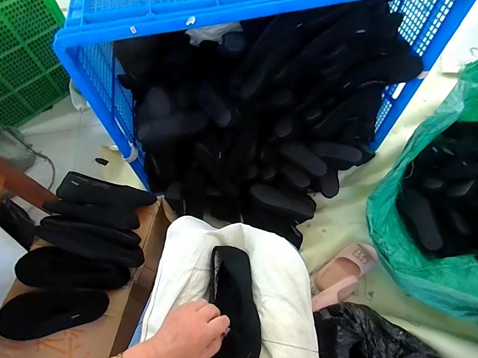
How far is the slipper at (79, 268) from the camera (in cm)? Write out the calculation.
Opposite edges: (15, 266), (129, 269)
True span across the view ≈ 28.7 cm
Span in pixels = √((129 − 15)² + (269 − 266)²) = 114 px
Focal length ≈ 260 px
Depth = focal length × true span / span in pixels = 260 × 28.7 / 114 = 65.5 cm
